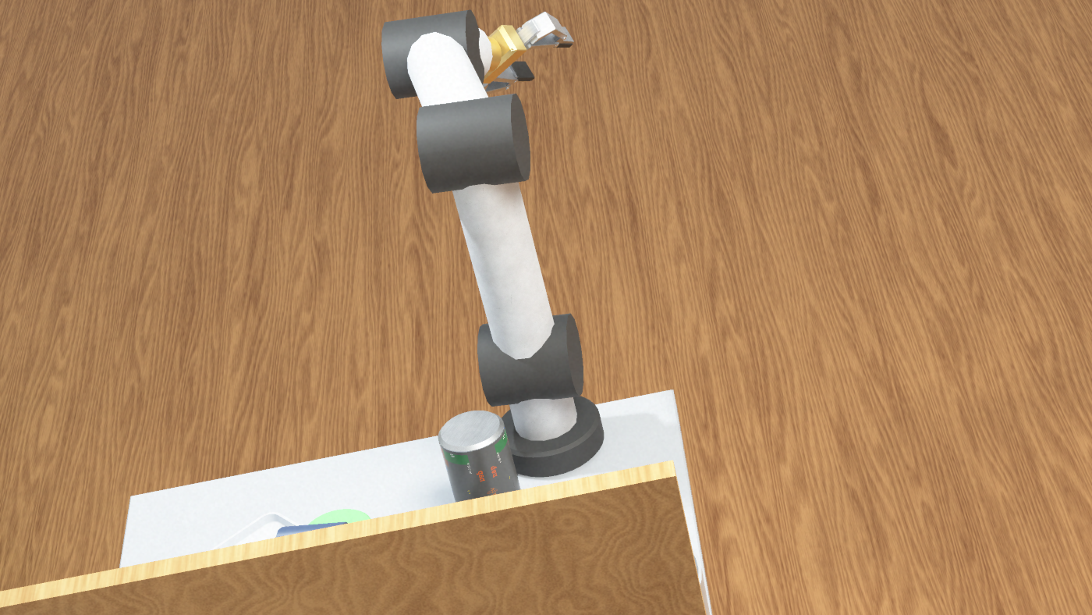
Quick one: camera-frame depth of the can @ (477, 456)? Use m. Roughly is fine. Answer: 2.7 m.
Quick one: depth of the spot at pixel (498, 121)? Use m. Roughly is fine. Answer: 2.6 m.
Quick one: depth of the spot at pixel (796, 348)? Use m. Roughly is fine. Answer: 4.4 m.
